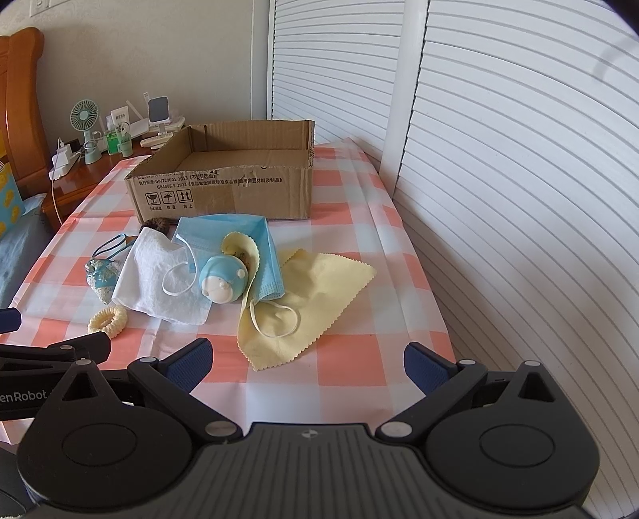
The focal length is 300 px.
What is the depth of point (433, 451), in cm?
4.8
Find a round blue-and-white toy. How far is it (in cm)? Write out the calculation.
Position in the image: (225, 274)
Endpoints: (209, 299), (237, 258)
Span in the image = sqrt((237 - 209)^2 + (299 - 258)^2) = 50 px
Physical span: about 4.8 cm
Distance from the camera = focal length * physical span / span in the image = 300 * 4.8 / 50 = 28.8 cm
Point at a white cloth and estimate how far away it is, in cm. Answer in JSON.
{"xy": [138, 290], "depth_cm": 26.9}
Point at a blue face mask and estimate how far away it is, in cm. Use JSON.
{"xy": [205, 233], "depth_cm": 26.9}
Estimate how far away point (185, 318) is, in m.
0.266
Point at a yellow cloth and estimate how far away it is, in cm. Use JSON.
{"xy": [320, 283], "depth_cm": 29.7}
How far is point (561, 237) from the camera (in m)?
0.251
